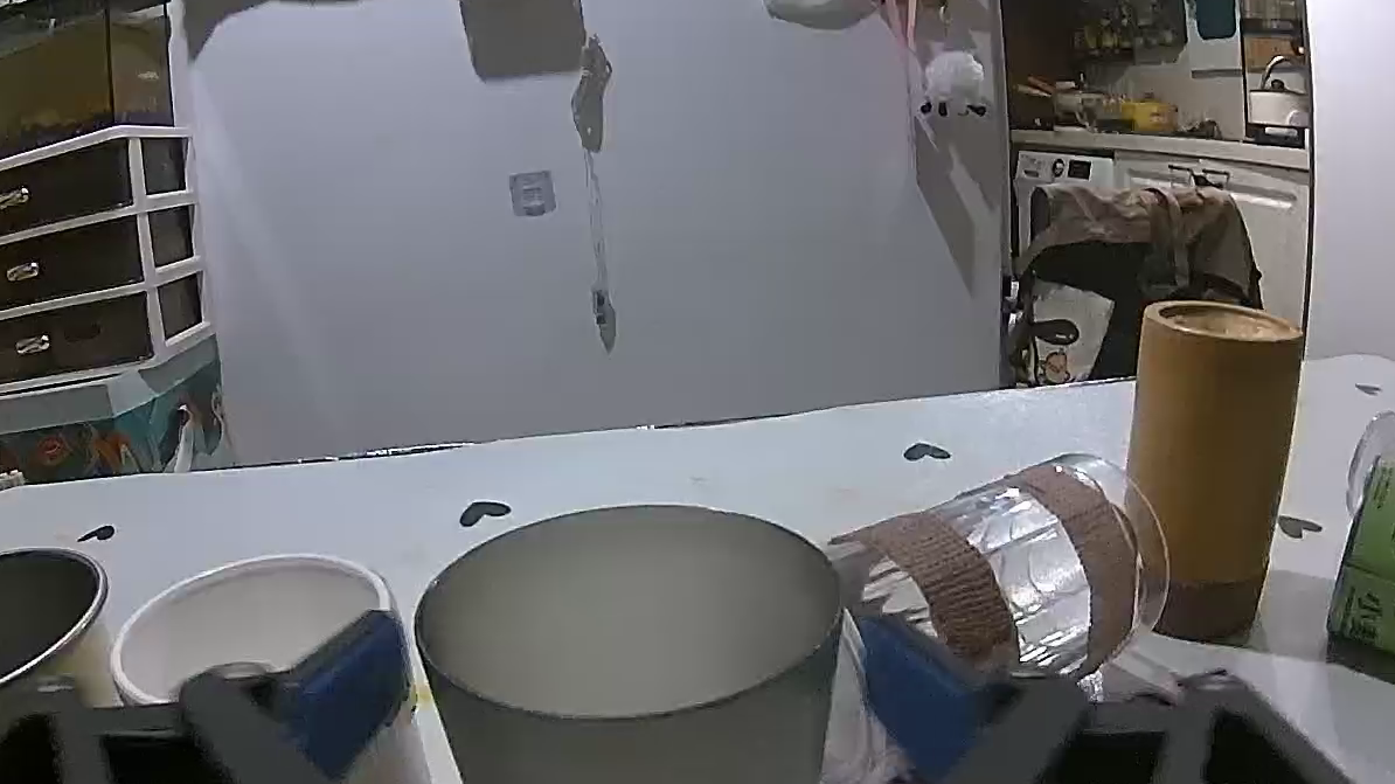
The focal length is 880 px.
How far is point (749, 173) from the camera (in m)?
1.082
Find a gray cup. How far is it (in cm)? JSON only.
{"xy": [696, 743], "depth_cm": 11.5}
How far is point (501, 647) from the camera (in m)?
0.150
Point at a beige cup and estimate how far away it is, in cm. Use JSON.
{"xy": [1216, 374], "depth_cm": 25.4}
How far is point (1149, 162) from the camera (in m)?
2.120
